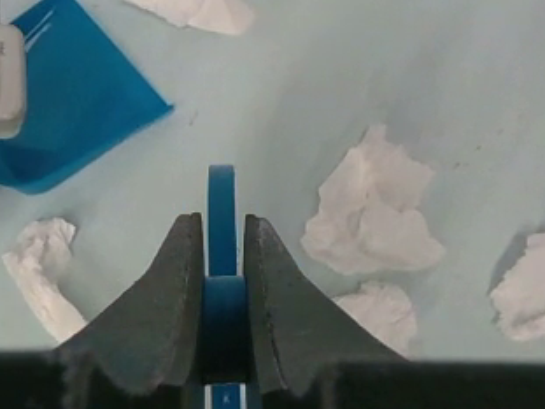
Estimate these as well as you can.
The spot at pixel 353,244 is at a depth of 37.3 centimetres.
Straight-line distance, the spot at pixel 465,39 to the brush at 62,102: 25.2 centimetres.
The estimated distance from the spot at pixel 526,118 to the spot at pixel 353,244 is 11.9 centimetres.
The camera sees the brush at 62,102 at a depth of 43.1 centimetres.
